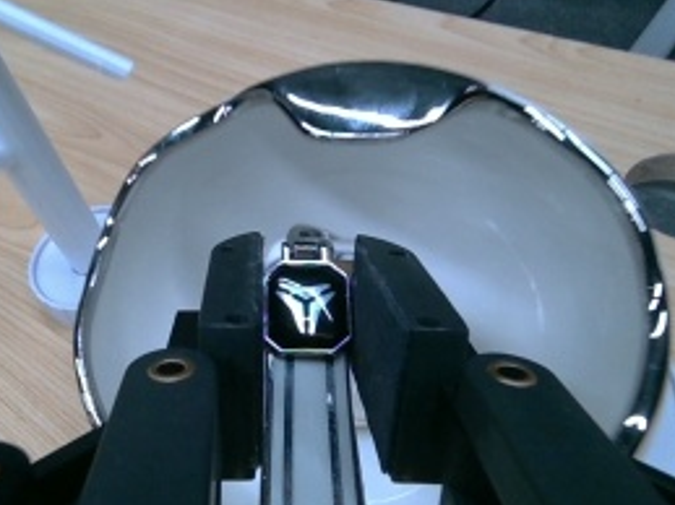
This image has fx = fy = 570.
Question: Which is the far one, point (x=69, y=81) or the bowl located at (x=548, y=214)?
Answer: Point (x=69, y=81)

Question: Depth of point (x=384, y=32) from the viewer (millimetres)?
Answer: 339 millimetres

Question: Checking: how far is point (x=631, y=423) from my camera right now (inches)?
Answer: 4.3 inches

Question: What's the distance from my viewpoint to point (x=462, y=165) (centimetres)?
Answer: 16.2 centimetres

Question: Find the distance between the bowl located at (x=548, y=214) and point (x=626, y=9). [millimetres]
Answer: 1447 millimetres

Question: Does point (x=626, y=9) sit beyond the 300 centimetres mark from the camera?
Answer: No

